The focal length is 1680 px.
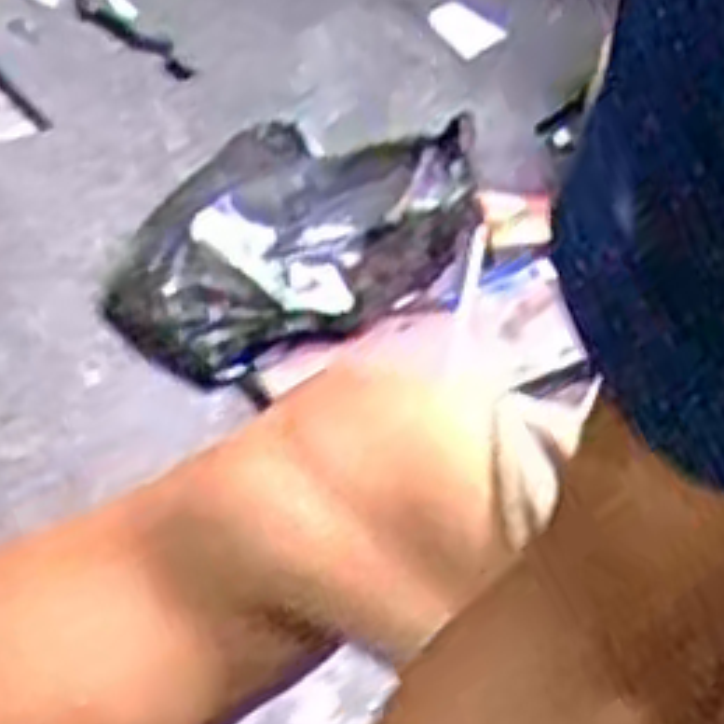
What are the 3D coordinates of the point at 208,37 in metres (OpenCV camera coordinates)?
(-0.103, -0.220, 1.154)

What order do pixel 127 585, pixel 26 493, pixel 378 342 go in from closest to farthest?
pixel 127 585 → pixel 26 493 → pixel 378 342

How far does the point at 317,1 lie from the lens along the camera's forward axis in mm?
1194

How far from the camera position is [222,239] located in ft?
3.094

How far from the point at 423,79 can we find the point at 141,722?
67.1 cm

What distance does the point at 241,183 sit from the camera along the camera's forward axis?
0.970m

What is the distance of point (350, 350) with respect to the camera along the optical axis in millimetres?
958

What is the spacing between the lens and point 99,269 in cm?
100.2

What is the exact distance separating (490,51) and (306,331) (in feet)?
1.129

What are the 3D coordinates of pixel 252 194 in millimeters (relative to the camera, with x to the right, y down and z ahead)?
(-61, -95, 958)

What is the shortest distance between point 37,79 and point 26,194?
0.406 ft

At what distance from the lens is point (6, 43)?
3.831 feet

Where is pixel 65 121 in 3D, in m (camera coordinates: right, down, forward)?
(-0.190, -0.155, 1.102)

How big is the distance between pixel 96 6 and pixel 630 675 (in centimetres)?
88.4

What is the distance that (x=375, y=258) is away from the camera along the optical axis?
3.155 ft

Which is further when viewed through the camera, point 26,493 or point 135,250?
point 135,250

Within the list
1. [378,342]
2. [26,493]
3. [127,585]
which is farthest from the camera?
[378,342]

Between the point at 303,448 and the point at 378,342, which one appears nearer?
the point at 303,448

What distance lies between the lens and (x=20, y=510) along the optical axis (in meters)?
0.849

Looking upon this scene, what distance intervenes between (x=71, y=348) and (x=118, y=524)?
0.364 meters

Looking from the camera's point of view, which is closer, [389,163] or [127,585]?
[127,585]

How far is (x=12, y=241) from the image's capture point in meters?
1.010

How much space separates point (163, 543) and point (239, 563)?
0.028 m
